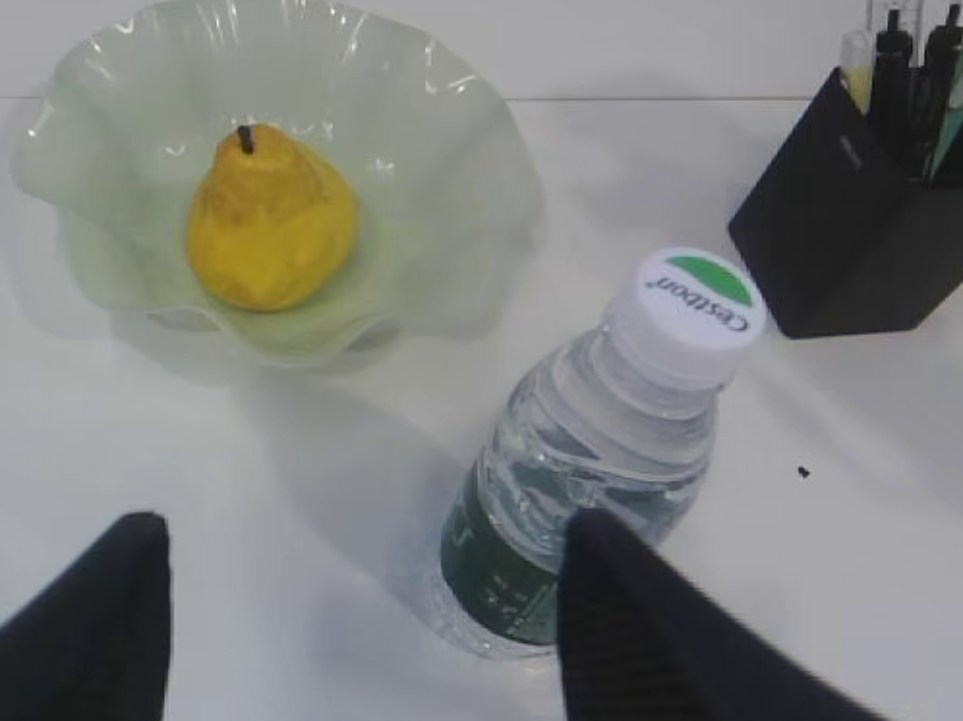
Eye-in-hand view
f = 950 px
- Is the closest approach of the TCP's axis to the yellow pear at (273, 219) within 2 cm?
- no
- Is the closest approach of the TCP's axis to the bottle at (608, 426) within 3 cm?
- no
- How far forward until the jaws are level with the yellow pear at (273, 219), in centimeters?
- I'd say 26.0 cm.
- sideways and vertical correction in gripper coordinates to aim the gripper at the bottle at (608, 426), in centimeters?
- To line the gripper up with the bottle at (608, 426) in its own frame, it should move 6.2 cm to the right and 3.4 cm down.
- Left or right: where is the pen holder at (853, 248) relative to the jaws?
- It's right for the pen holder at (853, 248).
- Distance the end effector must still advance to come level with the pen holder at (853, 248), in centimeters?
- 29.4 cm from the fingertips.
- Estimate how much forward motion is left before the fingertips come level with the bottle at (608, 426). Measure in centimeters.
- 11.7 cm or so.
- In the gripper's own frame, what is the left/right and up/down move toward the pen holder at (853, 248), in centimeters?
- Shift 20.9 cm to the right and 3.9 cm down.
